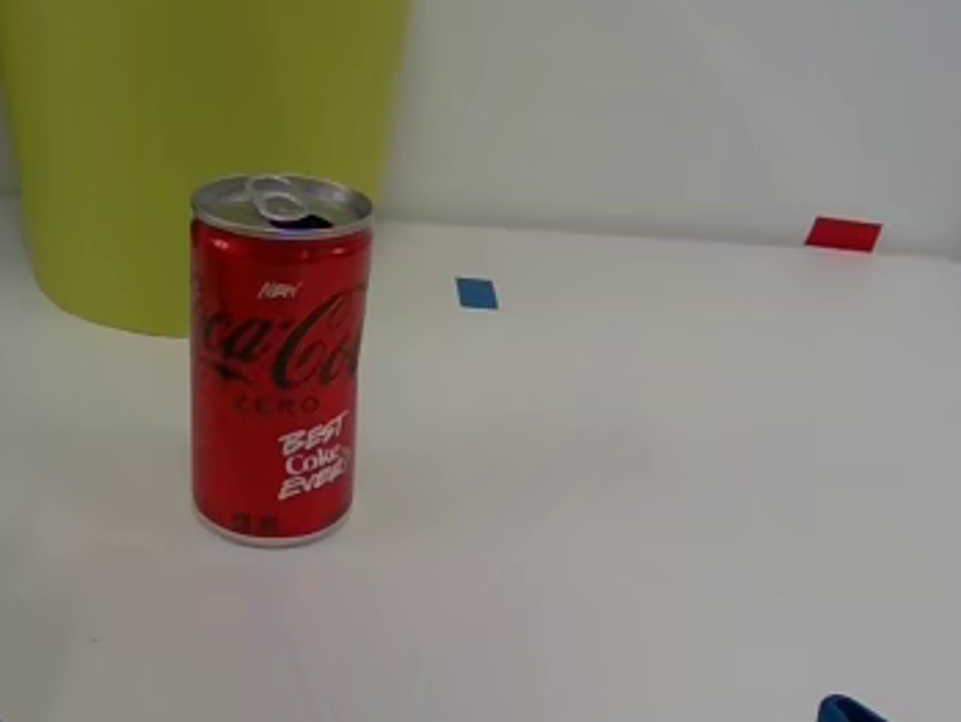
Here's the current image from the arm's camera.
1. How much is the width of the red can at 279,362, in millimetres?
The estimated width of the red can at 279,362 is 49 millimetres.
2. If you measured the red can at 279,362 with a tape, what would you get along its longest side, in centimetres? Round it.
The longest visible dimension of the red can at 279,362 is 11 centimetres.
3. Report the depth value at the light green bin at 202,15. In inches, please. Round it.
From the viewpoint of this photo, the light green bin at 202,15 is 16 inches away.
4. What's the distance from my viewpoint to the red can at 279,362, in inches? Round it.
The red can at 279,362 sits 12 inches from the camera.
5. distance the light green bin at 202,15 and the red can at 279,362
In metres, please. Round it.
The distance from the light green bin at 202,15 to the red can at 279,362 is 0.16 metres.
